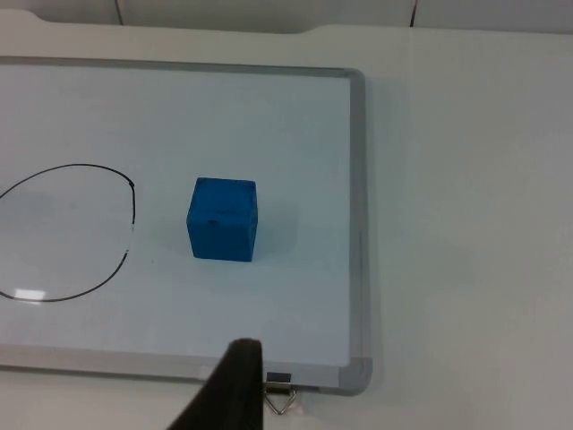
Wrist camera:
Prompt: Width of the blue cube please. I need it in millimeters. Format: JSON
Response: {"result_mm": 58}

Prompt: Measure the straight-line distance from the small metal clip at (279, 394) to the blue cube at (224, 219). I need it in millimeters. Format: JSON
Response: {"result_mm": 137}

